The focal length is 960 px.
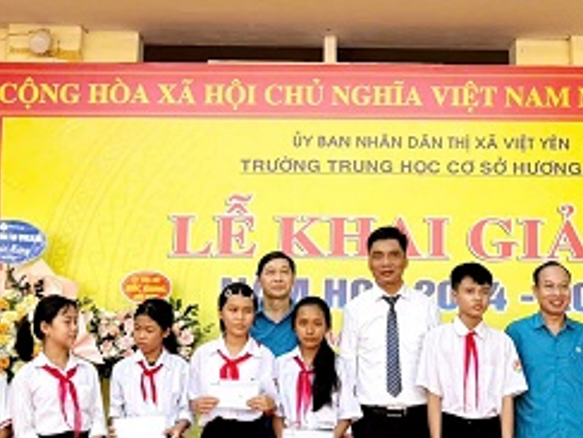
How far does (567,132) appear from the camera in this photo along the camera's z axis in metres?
5.28

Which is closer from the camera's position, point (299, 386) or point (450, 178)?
point (299, 386)

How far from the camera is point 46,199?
533cm

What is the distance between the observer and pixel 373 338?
3.32m

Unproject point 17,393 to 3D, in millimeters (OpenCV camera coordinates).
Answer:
(-911, 583, 3213)

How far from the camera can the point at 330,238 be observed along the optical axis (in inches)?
206

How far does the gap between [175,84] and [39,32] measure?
88 cm

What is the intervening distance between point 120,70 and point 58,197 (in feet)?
2.57

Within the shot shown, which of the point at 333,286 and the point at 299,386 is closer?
the point at 299,386

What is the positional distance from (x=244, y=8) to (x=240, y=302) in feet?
8.51

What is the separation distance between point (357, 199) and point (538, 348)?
2105 mm

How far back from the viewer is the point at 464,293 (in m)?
3.22

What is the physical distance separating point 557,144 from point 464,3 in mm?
918

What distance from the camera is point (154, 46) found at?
6323mm

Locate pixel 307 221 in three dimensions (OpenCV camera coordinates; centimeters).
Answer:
(9, 2, 525)

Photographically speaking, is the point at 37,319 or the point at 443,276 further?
the point at 443,276

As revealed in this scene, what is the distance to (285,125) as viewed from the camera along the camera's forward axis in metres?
5.35

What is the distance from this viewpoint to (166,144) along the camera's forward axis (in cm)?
535

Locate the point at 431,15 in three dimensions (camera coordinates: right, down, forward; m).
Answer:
(0.78, -1.13, 5.42)

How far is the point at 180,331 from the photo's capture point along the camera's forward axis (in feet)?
15.9

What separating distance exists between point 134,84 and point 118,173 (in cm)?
51
